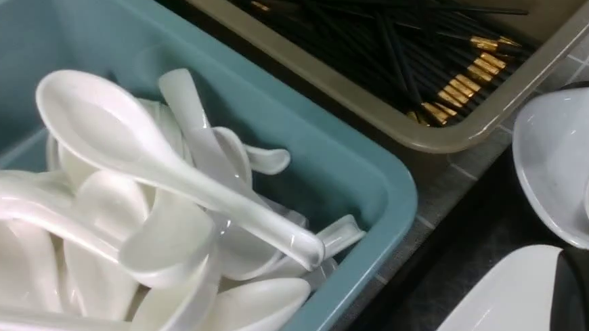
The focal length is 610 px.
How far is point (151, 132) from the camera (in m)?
0.31
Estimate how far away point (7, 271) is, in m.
0.28
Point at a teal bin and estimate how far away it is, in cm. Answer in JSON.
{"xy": [68, 19], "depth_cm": 40.6}
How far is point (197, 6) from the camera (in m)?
0.40
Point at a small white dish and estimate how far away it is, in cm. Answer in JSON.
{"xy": [567, 121], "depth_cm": 40.4}
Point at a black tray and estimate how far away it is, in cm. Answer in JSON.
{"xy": [492, 224], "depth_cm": 37.2}
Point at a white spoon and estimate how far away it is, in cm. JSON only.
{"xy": [97, 121], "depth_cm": 30.7}
